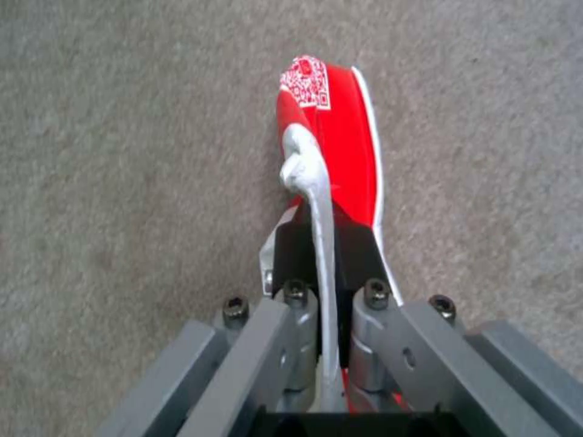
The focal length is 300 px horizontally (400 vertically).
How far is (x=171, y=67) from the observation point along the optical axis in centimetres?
16.2

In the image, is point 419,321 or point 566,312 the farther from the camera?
point 566,312

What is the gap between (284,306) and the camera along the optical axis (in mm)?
84

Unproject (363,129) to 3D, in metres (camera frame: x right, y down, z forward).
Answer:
(0.037, -0.035, 0.157)

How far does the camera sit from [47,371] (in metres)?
0.152

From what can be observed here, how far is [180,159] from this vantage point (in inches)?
6.34

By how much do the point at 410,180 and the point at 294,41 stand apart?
89 millimetres

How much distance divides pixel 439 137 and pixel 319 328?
0.399 ft

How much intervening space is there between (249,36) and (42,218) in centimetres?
13.2

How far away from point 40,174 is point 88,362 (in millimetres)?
78

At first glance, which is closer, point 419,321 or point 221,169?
point 419,321

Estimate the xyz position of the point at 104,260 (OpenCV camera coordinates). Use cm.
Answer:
(-10.0, 1.7, 15.6)

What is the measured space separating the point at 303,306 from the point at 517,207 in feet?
0.502

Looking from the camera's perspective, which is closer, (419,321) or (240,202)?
(419,321)

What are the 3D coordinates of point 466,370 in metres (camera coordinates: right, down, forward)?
(0.038, 0.025, 0.066)

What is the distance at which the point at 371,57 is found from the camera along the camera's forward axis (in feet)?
0.561

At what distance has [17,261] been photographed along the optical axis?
15.3cm

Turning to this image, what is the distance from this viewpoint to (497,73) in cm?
17.6

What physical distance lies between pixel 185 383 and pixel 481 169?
0.583 ft

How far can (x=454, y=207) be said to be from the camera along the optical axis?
17.1cm

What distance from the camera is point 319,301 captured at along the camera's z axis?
0.104m
